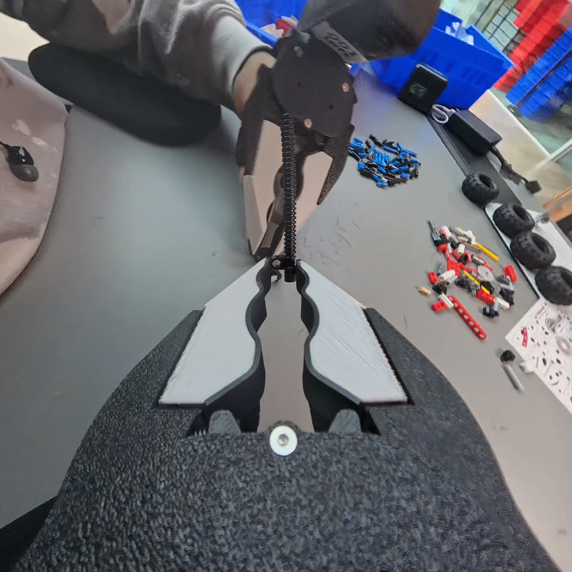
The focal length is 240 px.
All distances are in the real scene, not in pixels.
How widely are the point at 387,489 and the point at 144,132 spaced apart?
0.33m

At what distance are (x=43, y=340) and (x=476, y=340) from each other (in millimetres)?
375

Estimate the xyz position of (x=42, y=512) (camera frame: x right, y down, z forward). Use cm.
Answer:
(-11.5, 10.7, 11.3)

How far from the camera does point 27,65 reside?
0.25m

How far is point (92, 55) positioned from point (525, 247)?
579 mm

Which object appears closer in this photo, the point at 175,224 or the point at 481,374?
the point at 175,224

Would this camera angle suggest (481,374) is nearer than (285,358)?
No

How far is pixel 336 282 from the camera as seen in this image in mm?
241

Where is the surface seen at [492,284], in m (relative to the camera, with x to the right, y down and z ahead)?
(0.267, -0.001, 0.310)

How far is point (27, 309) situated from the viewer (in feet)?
0.51

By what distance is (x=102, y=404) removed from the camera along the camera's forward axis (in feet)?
0.48

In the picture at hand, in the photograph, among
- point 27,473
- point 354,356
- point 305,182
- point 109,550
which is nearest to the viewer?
point 109,550

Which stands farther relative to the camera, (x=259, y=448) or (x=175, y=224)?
(x=175, y=224)

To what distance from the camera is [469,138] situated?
1.635ft

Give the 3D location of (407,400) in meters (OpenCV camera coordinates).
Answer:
(0.032, 0.031, 0.064)

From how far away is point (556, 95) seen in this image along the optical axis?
3216mm

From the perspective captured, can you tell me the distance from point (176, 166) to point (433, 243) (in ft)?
1.06

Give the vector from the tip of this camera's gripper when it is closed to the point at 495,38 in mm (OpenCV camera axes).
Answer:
(3161, -3716, 3462)

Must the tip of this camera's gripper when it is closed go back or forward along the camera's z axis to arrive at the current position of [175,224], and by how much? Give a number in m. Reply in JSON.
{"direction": "forward", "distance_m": 0.065}

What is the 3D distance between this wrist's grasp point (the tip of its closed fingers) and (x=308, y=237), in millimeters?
114

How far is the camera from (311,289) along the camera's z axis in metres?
0.11

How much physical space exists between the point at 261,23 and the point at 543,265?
23.89 inches

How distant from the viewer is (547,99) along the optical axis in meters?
3.17

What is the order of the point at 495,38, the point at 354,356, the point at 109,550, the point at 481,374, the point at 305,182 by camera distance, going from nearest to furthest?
the point at 109,550, the point at 354,356, the point at 305,182, the point at 481,374, the point at 495,38

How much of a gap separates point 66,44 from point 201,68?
0.486 feet

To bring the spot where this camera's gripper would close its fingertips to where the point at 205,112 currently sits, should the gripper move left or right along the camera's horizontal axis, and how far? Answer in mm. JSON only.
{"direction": "left", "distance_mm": 94}

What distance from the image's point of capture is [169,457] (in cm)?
4.9
